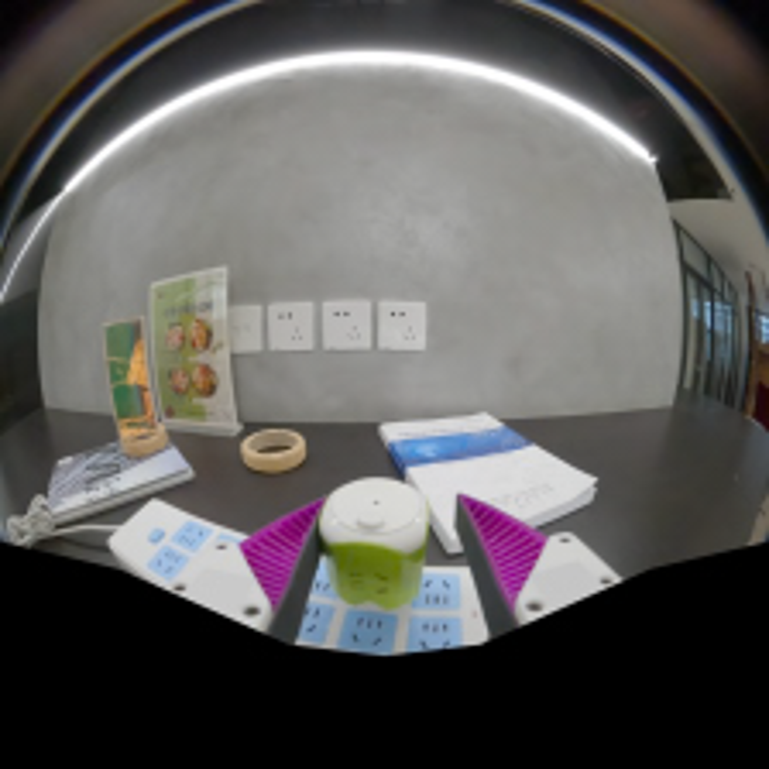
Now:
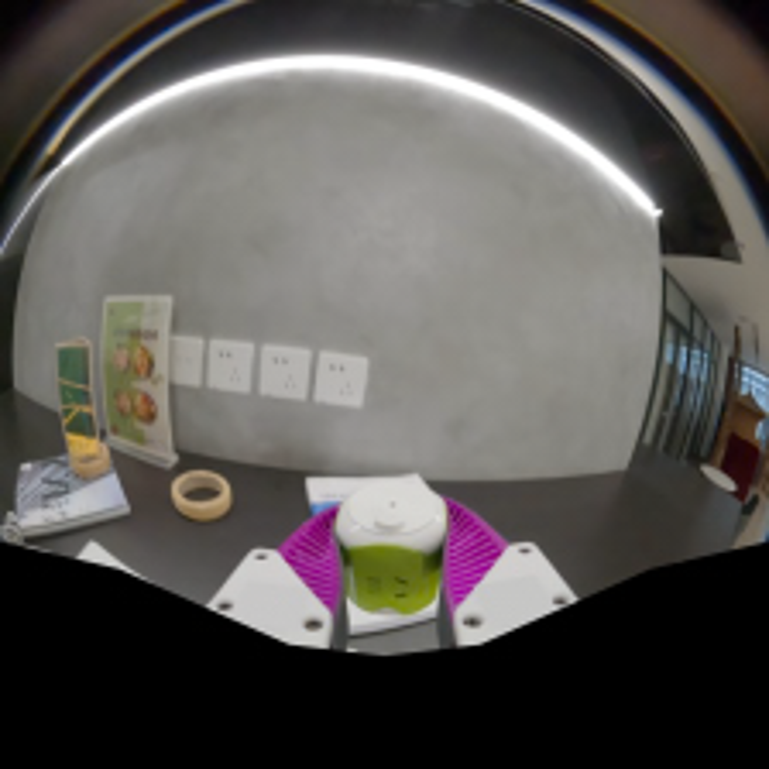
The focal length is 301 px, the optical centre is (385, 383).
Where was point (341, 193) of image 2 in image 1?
[375, 162]
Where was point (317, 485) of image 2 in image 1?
[391, 429]
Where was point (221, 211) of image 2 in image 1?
[264, 190]
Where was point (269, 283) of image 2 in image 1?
[322, 245]
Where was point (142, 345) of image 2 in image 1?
[197, 317]
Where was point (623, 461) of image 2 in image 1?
[668, 398]
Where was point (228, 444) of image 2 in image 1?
[294, 406]
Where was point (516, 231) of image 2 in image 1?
[535, 181]
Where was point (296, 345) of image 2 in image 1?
[355, 298]
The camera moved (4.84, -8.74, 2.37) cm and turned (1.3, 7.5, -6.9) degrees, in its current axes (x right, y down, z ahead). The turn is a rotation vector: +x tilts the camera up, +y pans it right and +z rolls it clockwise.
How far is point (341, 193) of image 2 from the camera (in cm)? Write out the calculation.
Match in image 1: (375, 162)
Lens distortion: too large to triangulate
Depth ≈ 45.4 cm
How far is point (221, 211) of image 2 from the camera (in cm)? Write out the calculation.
Match in image 1: (264, 190)
Lens distortion: too large to triangulate
Depth ≈ 42.1 cm
